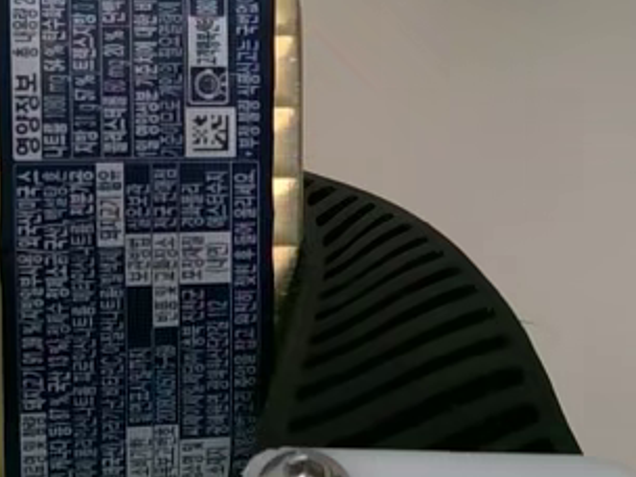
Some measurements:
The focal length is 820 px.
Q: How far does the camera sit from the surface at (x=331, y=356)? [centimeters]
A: Roughly 9.4 cm.
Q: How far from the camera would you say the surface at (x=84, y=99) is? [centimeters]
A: Approximately 9.7 cm.
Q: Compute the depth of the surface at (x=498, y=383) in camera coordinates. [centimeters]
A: Somewhere near 9.4 cm.
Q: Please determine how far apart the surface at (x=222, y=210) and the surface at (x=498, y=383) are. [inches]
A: It comes to 1.5 in.
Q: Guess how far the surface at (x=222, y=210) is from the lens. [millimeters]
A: The camera is 105 mm from the surface at (x=222, y=210).
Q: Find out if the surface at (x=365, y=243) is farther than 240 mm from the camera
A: Nope.
